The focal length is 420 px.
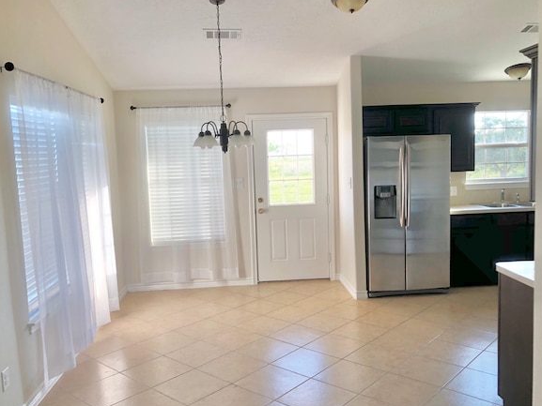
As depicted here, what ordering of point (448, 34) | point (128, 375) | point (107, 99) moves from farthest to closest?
point (107, 99)
point (448, 34)
point (128, 375)

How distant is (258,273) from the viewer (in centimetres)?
534

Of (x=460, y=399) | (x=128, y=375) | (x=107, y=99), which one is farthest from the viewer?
(x=107, y=99)

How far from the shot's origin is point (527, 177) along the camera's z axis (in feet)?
18.3

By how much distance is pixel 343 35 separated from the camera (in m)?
3.90

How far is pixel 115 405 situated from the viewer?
8.78ft

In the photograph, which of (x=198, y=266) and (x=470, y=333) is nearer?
(x=470, y=333)

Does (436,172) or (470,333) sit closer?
(470,333)

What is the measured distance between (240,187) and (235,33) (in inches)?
76.4

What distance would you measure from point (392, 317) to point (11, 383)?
3.11m

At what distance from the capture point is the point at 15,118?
2.62m

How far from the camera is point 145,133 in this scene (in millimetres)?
4992

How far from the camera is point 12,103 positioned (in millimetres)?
2593

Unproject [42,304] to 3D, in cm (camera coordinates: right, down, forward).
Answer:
(-150, 67, 277)

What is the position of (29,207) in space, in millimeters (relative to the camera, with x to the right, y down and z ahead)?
(-1543, 30, 2694)

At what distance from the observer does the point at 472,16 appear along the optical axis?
3.69m

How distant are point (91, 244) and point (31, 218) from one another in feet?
3.47

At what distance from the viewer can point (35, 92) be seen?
2.82 metres

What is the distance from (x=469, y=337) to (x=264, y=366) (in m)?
1.76

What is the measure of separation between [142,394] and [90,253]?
1.37m

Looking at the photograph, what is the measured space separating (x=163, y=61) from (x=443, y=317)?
3.75m

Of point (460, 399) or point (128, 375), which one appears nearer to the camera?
point (460, 399)

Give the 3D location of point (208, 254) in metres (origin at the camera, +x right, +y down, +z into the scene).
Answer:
(-0.77, 0.63, 5.14)
